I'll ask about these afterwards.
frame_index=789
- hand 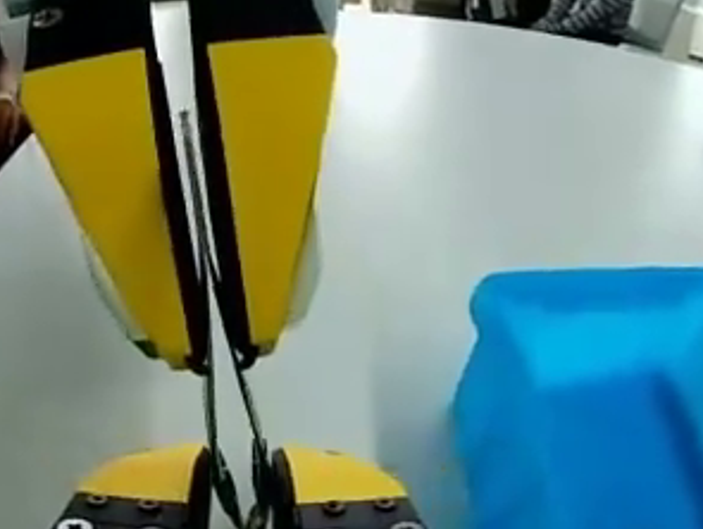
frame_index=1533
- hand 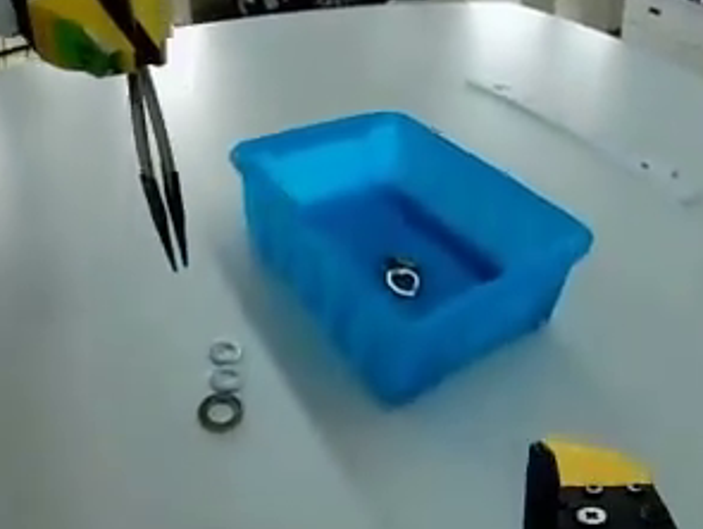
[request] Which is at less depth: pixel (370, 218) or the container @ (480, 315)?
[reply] container @ (480, 315)
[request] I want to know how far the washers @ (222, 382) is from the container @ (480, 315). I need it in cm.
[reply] 11.1
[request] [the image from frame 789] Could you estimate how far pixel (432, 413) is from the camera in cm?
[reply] 17.2
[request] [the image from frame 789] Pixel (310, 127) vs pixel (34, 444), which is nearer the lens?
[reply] pixel (310, 127)
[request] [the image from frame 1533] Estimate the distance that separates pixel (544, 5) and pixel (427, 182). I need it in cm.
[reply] 319.0
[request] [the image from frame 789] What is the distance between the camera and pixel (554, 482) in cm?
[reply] 10.1
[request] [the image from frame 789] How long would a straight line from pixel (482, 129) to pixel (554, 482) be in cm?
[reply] 30.6
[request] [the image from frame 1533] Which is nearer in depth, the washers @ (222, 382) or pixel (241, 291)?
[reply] washers @ (222, 382)
